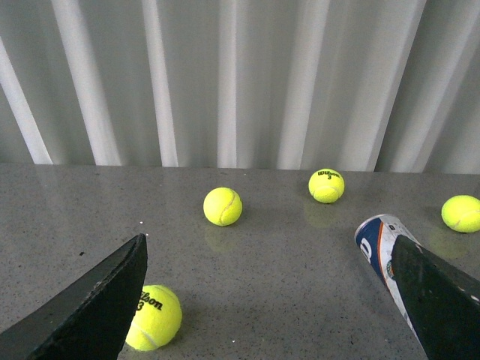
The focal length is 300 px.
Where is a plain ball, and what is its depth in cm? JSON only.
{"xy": [222, 206], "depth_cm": 49.6}
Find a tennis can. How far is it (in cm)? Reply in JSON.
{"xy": [377, 241], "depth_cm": 38.2}
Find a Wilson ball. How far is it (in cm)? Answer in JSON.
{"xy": [154, 317], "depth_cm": 30.9}
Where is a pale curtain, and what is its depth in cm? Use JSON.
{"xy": [225, 76], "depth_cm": 60.5}
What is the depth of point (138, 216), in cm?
54.0
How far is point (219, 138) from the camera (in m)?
0.679
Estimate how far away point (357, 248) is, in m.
0.495
